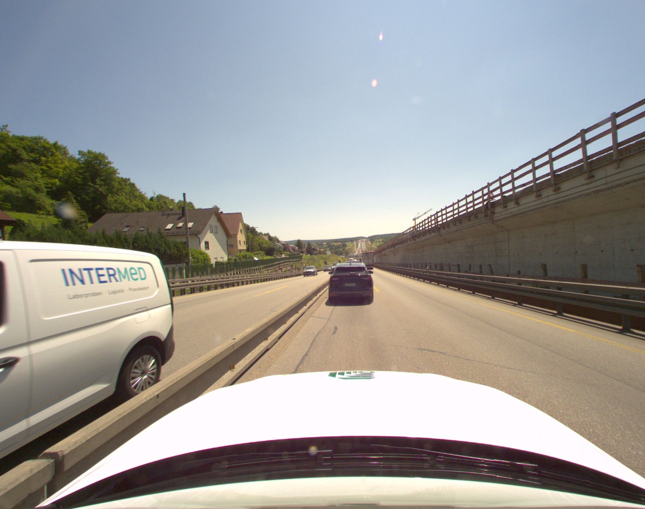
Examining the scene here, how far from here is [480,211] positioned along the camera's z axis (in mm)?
17456

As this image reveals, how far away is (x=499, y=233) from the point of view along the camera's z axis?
56.6ft

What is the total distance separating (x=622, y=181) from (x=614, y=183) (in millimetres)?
213

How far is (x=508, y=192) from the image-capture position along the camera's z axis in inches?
560

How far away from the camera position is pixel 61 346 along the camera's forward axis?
2.58 metres

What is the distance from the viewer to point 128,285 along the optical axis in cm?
338

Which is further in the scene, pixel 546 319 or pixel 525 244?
pixel 525 244

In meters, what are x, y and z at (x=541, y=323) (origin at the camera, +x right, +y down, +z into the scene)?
(5.27, 1.65, 6.36)

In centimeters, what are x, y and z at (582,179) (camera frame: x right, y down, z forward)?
(947, -270, 962)

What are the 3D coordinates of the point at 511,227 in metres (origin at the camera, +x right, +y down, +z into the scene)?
(10.96, -1.53, 15.52)

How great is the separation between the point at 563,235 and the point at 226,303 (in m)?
15.0

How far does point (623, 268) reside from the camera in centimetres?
912

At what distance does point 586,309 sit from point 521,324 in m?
3.00

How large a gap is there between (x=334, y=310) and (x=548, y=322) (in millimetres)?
5912

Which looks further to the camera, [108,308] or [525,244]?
[525,244]

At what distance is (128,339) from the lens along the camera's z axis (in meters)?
3.24

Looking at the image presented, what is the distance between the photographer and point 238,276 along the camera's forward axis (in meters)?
24.8

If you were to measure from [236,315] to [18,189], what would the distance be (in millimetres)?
65104

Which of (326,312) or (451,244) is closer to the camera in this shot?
(326,312)

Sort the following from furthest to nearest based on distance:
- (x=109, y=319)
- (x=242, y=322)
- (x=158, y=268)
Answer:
(x=242, y=322)
(x=158, y=268)
(x=109, y=319)

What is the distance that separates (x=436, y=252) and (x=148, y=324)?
102ft

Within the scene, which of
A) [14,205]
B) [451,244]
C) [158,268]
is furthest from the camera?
[14,205]

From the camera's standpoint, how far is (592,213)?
10.3m
